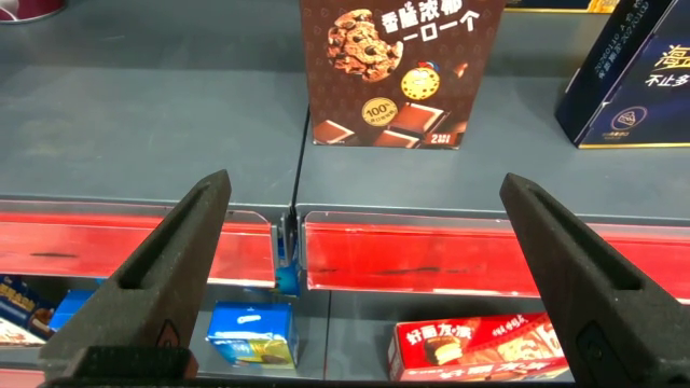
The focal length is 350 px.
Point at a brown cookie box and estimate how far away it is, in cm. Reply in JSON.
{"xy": [401, 70], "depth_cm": 18.5}
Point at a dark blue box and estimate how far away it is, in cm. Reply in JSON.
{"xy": [631, 70], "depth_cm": 18.2}
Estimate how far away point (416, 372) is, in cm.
40.9
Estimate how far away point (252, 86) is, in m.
0.26
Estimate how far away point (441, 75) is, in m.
0.19
